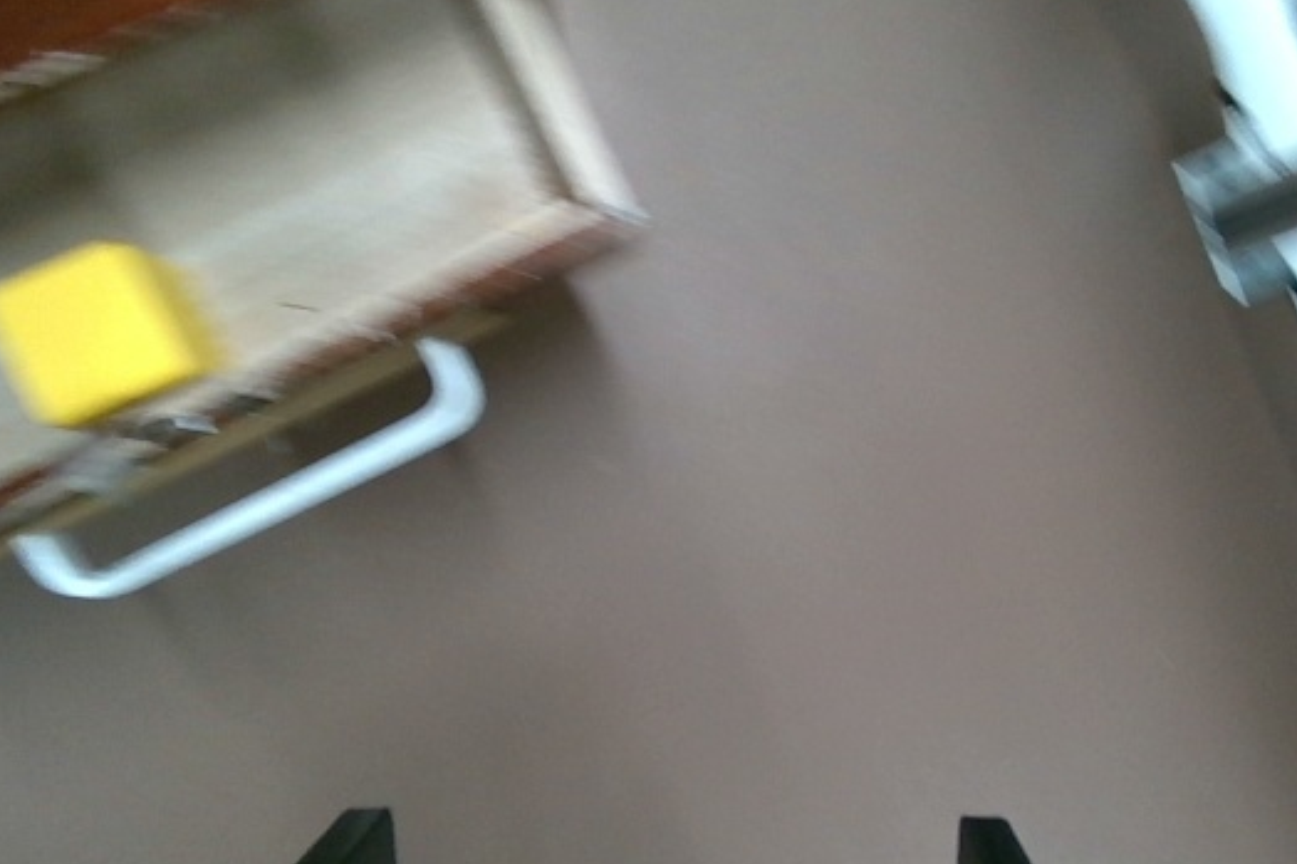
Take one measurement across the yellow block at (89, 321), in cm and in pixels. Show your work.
True size ≈ 5.6 cm
Opposite edges: (60, 255), (126, 404)
Size in pixels = √((126 - 60)² + (404 - 255)²) = 163 px
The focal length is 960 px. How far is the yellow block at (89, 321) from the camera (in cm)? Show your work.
Distance from the camera = focal length × true size / size in pixels = 960 × 5.6 / 163 = 33.0 cm
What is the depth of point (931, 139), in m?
0.535
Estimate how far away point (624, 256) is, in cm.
51.4
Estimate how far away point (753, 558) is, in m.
0.528
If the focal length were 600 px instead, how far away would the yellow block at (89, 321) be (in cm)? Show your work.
Distance from the camera = focal length × true size / size in pixels = 600 × 5.6 / 163 = 20.6 cm
